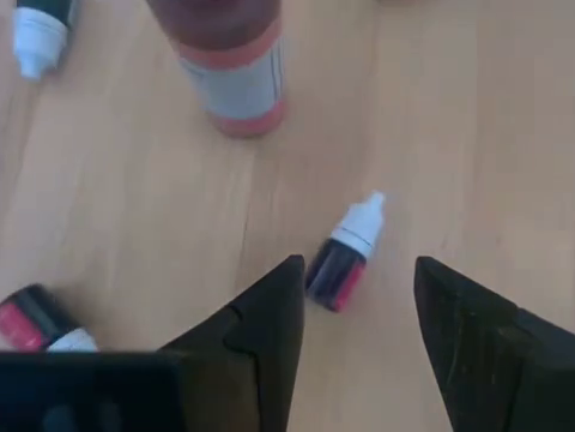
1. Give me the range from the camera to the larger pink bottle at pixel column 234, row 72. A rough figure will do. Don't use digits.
eleven centimetres
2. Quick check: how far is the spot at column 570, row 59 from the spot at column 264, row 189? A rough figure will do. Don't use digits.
fifteen centimetres
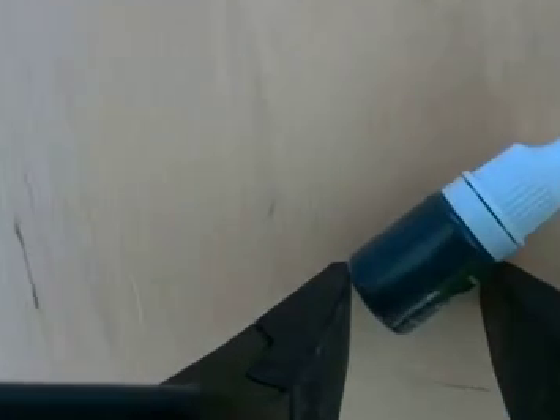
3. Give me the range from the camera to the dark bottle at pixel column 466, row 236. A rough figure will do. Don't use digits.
eight centimetres
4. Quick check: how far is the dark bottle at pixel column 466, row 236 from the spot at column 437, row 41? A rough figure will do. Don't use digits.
four centimetres
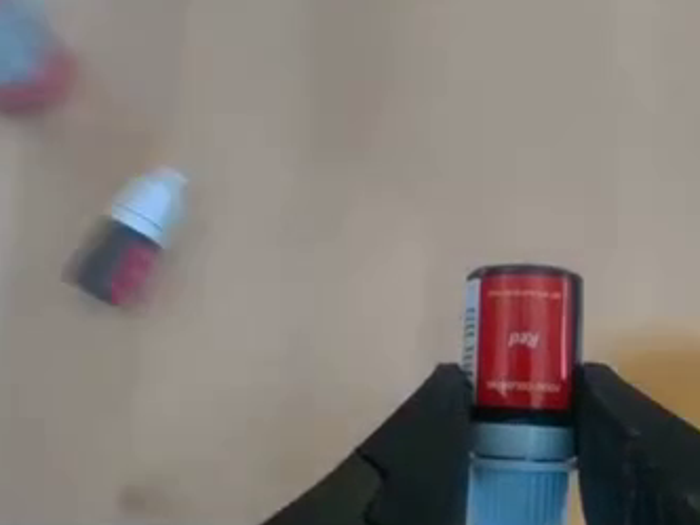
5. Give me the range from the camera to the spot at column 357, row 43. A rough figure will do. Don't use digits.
twenty-seven centimetres
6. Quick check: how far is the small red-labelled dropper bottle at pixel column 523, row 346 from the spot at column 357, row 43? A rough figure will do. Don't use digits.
twenty centimetres
